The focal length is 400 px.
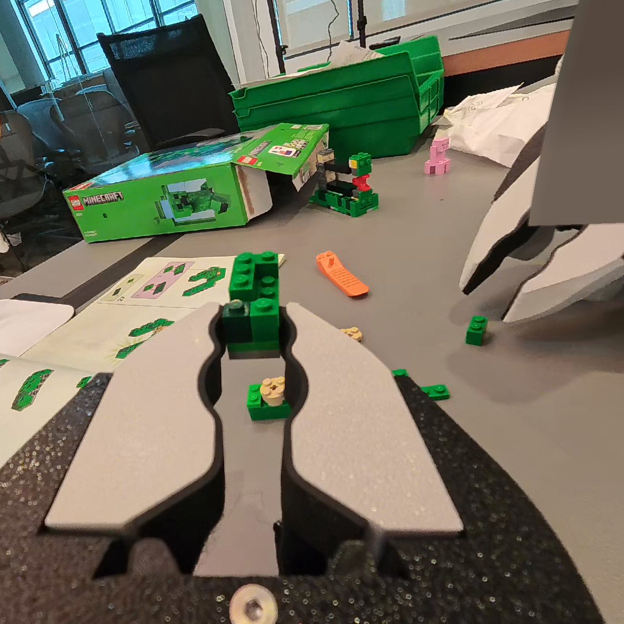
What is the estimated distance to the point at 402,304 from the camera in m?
0.300

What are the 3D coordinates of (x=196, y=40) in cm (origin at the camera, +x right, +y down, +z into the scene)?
(-42.3, -95.7, 141.2)

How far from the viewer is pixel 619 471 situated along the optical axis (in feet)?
0.581

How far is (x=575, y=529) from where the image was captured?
0.159 meters

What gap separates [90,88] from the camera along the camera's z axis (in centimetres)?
347.6

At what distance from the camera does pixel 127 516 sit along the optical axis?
5.8cm

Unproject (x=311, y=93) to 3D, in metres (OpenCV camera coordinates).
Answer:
(-0.009, -0.319, 0.611)

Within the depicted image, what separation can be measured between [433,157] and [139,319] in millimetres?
399

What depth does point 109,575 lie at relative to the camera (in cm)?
5.5

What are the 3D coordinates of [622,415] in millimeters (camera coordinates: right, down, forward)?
(135, 48, 200)

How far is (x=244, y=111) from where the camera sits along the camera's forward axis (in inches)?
26.10

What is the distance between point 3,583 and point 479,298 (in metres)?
0.294

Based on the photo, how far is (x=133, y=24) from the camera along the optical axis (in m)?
4.384

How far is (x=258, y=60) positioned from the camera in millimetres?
4076
